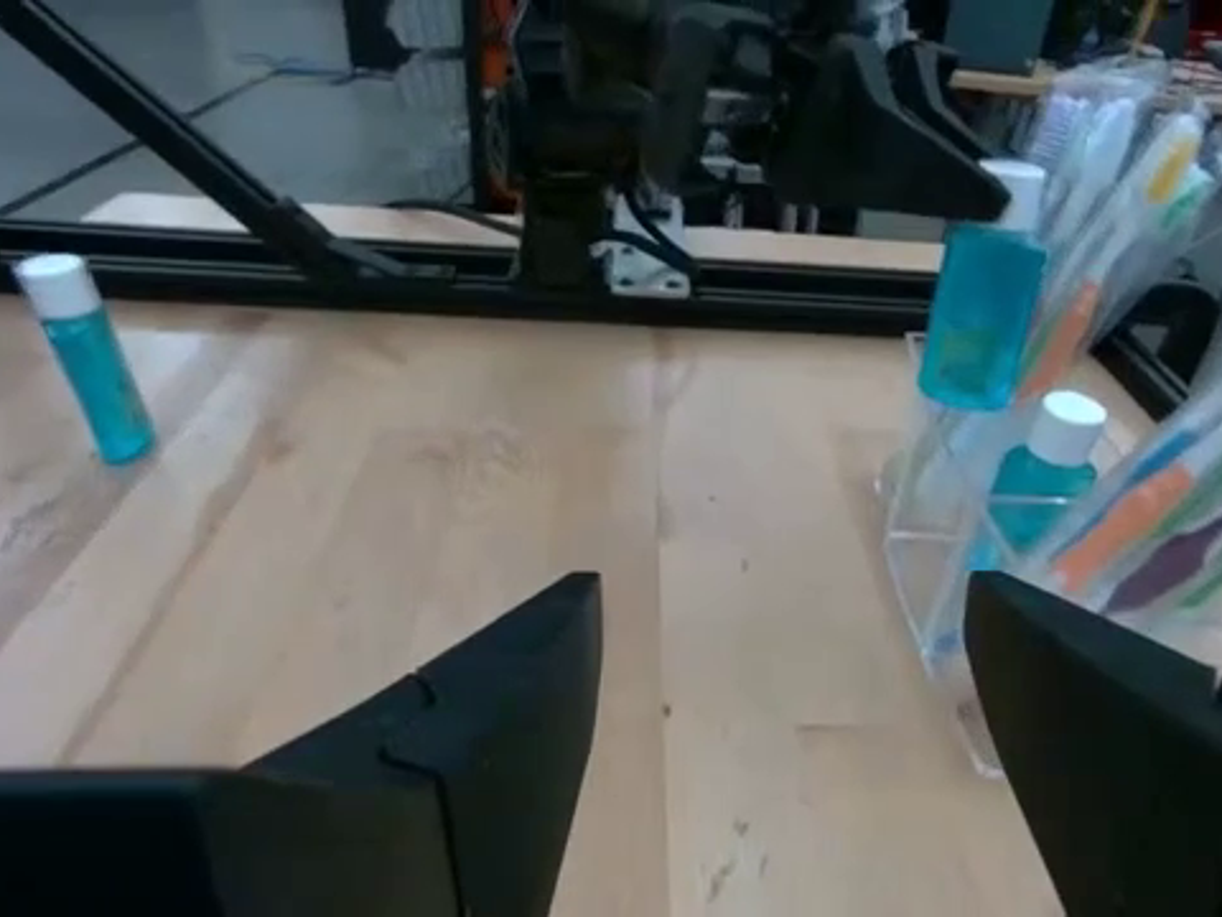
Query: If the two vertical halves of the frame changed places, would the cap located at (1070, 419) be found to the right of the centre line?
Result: no
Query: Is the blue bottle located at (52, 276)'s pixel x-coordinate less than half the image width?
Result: yes
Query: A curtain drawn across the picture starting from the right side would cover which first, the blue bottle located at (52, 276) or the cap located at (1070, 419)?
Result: the cap
